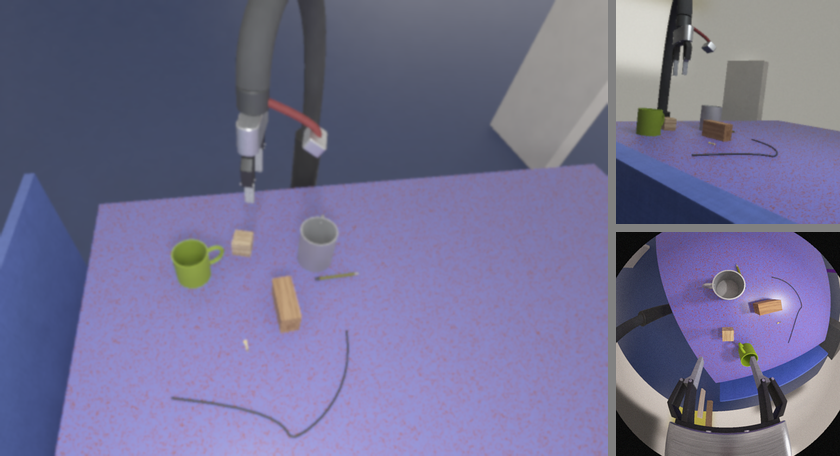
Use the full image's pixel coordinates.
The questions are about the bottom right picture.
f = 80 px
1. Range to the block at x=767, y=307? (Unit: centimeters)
22.9 centimeters from the camera.
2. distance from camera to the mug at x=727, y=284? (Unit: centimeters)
Roughly 23.2 centimeters from the viewpoint.
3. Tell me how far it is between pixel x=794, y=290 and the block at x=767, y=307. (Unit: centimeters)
Around 21.8 centimeters.
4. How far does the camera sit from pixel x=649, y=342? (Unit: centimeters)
Roughly 106.9 centimeters.
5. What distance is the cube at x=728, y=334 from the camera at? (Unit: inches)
11.4 inches, roughly.
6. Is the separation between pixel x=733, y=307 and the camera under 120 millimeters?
no
